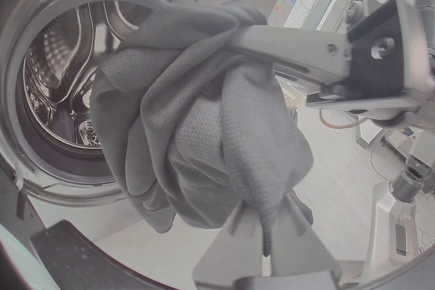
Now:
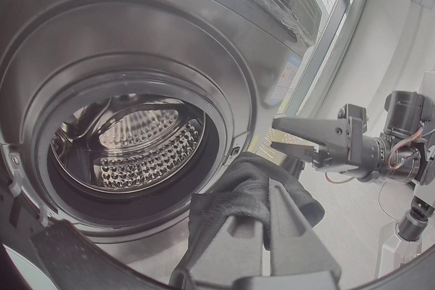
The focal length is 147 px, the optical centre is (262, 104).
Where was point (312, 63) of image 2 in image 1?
[307, 25]
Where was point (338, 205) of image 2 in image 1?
[328, 167]
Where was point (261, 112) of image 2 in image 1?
hidden
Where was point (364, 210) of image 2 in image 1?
[353, 173]
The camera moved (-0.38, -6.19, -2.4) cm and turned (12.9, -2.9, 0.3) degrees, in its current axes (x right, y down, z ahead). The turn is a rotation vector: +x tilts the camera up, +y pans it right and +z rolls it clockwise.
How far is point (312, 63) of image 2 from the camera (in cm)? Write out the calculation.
Match in image 1: (307, 25)
Lens distortion: too large to triangulate
Depth by eye ≈ 181.6 cm
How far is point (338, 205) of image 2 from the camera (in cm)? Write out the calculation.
Match in image 1: (328, 167)
Lens distortion: too large to triangulate
Depth by eye ≈ 89.4 cm
